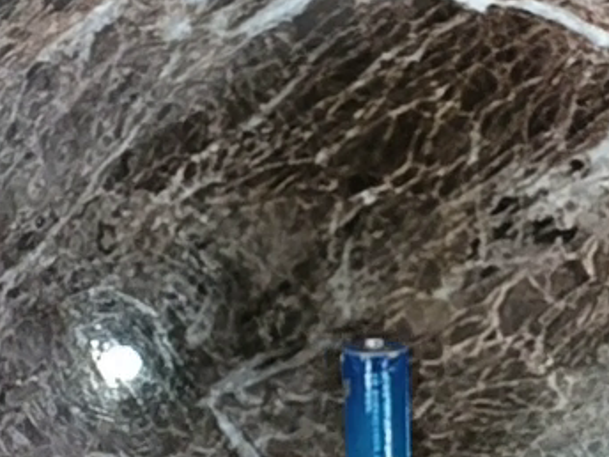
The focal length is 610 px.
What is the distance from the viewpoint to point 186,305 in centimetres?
10.1

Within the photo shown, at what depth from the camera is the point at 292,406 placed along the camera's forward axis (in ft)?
0.327

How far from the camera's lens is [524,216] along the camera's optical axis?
9.7cm

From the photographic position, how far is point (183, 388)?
0.101 metres

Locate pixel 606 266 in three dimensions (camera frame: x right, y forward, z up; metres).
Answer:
(0.052, 0.096, -0.007)

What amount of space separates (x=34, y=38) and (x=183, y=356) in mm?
64

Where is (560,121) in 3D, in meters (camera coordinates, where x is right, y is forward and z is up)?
(0.044, 0.097, 0.018)

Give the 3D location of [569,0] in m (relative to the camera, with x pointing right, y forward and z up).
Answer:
(0.047, 0.097, 0.041)

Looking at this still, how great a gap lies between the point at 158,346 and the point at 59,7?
0.211 ft

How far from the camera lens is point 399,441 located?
0.296 feet

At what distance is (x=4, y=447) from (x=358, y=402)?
0.229 feet

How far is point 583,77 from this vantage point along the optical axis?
0.317ft

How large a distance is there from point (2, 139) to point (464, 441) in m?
0.099

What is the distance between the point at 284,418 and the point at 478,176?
52 mm

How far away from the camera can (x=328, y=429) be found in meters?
0.099

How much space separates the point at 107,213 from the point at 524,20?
0.080 m

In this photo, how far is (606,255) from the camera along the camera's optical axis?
9.6 cm

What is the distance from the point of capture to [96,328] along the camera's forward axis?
0.335 feet
